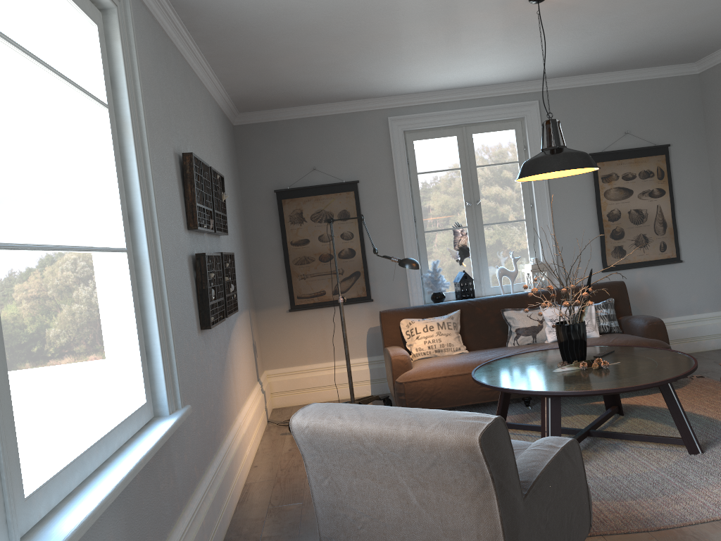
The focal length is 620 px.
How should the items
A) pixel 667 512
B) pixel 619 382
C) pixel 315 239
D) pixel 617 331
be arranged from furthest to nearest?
pixel 315 239 > pixel 617 331 > pixel 619 382 > pixel 667 512

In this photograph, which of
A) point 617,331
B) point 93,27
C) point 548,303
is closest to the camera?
point 93,27

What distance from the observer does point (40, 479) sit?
1886 millimetres

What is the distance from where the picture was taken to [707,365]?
5413mm

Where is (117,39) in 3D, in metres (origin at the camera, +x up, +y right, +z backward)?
(0.91, -0.97, -2.50)

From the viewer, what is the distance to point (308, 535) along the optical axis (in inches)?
120

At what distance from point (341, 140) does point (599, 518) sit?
400cm

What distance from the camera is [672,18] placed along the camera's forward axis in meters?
4.50

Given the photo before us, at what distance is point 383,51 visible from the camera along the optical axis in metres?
4.43

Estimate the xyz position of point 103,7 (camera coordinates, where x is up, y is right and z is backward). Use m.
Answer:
(1.03, -1.02, -2.48)

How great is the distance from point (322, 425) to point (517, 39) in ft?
11.4

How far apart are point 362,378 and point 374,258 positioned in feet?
3.69

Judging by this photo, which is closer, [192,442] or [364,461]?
[364,461]

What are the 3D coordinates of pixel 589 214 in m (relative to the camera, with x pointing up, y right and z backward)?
(0.50, 2.19, -5.96)

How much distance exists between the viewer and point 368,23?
3.86 metres

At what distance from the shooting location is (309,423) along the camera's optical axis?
2217 mm

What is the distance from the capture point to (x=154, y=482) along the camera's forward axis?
2.29m

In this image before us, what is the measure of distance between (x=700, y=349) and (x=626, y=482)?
341 centimetres

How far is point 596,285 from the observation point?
212 inches

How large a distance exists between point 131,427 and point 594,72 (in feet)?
17.2

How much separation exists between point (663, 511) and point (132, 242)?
261 centimetres

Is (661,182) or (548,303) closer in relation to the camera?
(548,303)

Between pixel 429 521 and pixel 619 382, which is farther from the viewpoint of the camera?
pixel 619 382
